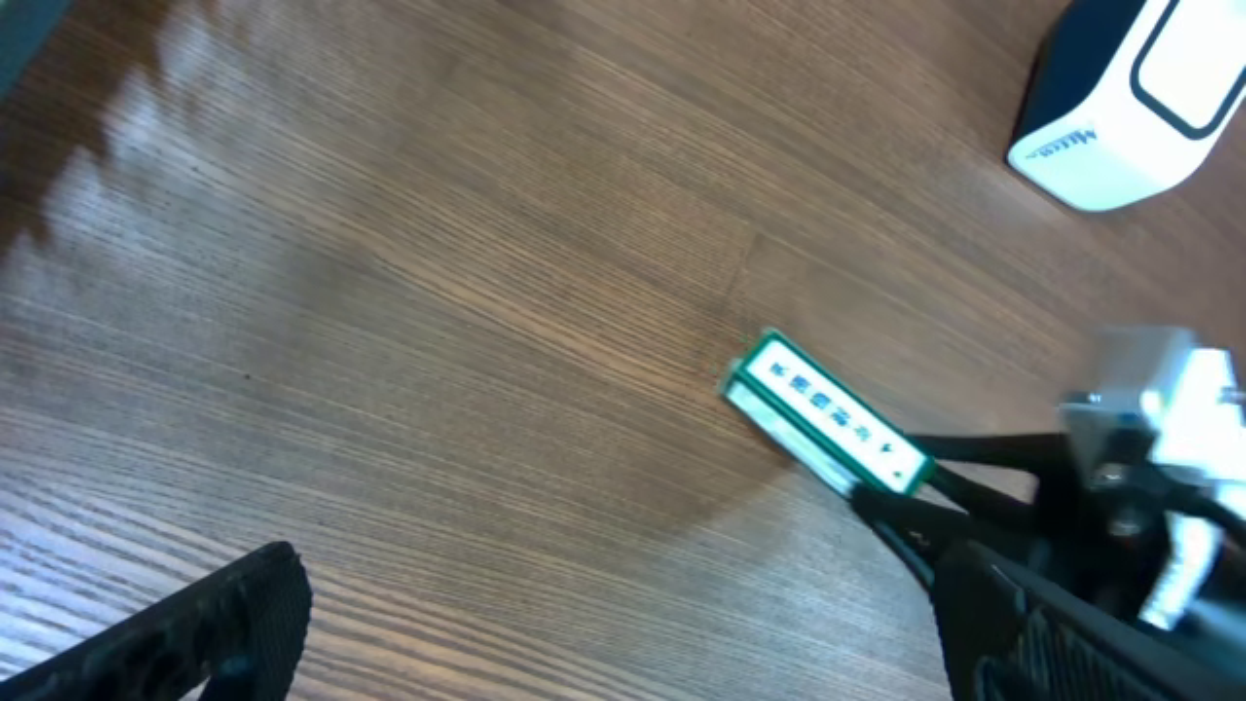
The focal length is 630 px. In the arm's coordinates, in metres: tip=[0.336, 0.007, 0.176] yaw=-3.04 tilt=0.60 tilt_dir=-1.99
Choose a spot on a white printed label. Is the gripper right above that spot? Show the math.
White printed label: at (828, 413)
Spot straight below the gripper: (480, 452)
Gap right in the image ≈ 0.146 m
Gap up in the image ≈ 0.018 m
Image right, in the arm's axes = (cos(yaw), sin(yaw)) = (cos(-3.04), sin(-3.04)) = (-0.995, -0.101)
Image up, in the arm's axes = (-sin(yaw), cos(yaw)) = (0.101, -0.995)
Move = gap right × image right + gap up × image up = 0.146 × (-0.995, -0.101) + 0.018 × (0.101, -0.995) = (-0.143, -0.033) m
Goal = tip + move = (0.336, 0.007) + (-0.143, -0.033) = (0.193, -0.026) m
Distance to move = √((-0.143)² + (-0.033)²) = 0.147 m
Lined up (within 0.02 m)? 0.147 ≥ 0.02, so no
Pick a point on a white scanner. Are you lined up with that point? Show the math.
White scanner: at (1147, 98)
Spot straight below the gripper: (480, 452)
Gap right in the image ≈ 0.333 m
Gap up in the image ≈ 0.185 m
Image right, in the arm's axes = (cos(yaw), sin(yaw)) = (cos(-3.04), sin(-3.04)) = (-0.995, -0.101)
Image up, in the arm's axes = (-sin(yaw), cos(yaw)) = (0.101, -0.995)
Move = gap right × image right + gap up × image up = 0.333 × (-0.995, -0.101) + 0.185 × (0.101, -0.995) = (-0.313, -0.218) m
Goal = tip + move = (0.336, 0.007) + (-0.313, -0.218) = (0.023, -0.211) m
Distance to move = √((-0.313)² + (-0.218)²) = 0.381 m
Lined up (within 0.02 m)? 0.381 ≥ 0.02, so no
